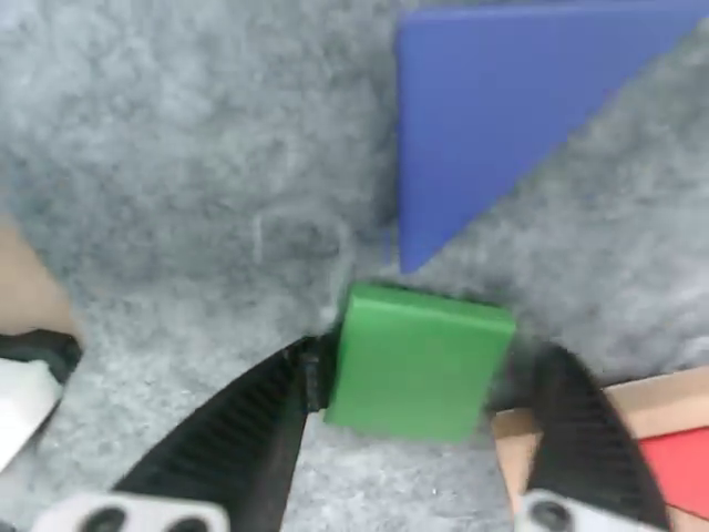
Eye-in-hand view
- Give the depth of the point at (x=615, y=320) relative to the camera.
A: 19.3 inches B: 4.5 inches C: 40.0 inches D: 9.3 inches
- B: 4.5 inches
- Estimate the true distance between the blue triangle at (x=499, y=110) and the green square at (x=419, y=359).
A: 2.1 inches B: 3.8 inches
- A: 2.1 inches
- Checking: how far is the point at (x=52, y=443) from the point at (x=336, y=353)?
A: 2.2 inches B: 3.2 inches
- B: 3.2 inches
